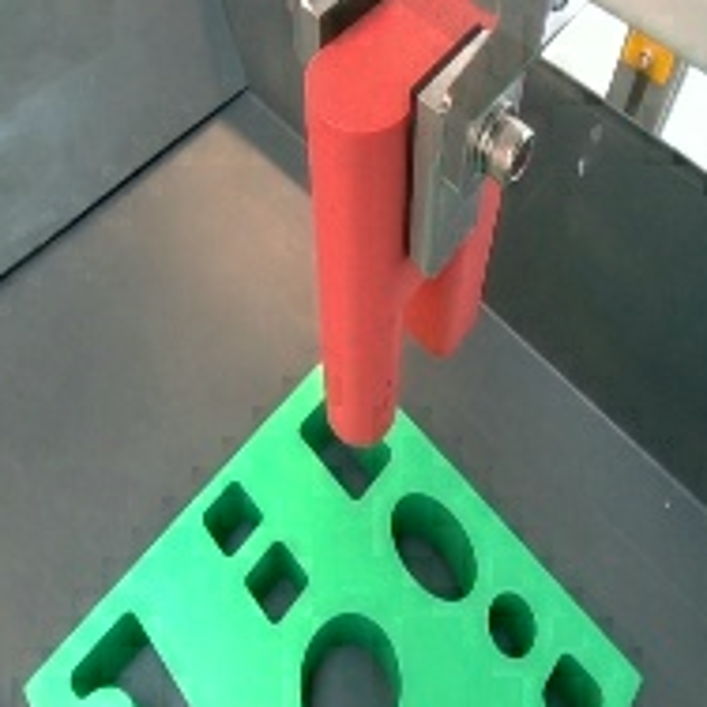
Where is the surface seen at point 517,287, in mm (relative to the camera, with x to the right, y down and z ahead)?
(128, -39, 455)

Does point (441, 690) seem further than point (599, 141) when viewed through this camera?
No

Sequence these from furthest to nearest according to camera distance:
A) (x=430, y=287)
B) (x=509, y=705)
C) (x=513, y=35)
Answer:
1. (x=509, y=705)
2. (x=430, y=287)
3. (x=513, y=35)

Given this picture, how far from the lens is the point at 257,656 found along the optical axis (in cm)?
31.6

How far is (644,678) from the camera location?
0.365m

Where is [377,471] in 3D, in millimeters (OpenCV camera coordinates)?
(17, 60, 401)

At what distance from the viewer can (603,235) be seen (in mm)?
390

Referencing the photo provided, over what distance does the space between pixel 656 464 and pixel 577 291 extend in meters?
0.111

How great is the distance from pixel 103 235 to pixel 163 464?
0.585 feet

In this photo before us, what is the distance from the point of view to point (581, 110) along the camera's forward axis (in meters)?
0.371

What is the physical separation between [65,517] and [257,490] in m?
0.141

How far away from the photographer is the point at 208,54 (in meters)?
0.553

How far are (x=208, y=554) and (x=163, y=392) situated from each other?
0.131 metres

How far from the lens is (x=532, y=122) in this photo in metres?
0.397

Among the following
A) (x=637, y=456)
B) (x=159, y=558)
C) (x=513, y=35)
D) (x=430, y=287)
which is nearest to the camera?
(x=513, y=35)

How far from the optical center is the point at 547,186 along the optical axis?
15.95 inches

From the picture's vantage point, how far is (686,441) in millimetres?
405

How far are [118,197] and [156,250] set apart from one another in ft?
0.204

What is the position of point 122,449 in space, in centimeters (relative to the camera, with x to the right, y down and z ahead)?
(-16.3, 5.0, 41.7)

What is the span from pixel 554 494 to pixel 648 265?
13.3cm

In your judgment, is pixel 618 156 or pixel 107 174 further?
pixel 107 174

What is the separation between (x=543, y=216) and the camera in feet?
1.367

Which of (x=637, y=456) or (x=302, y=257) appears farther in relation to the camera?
(x=302, y=257)
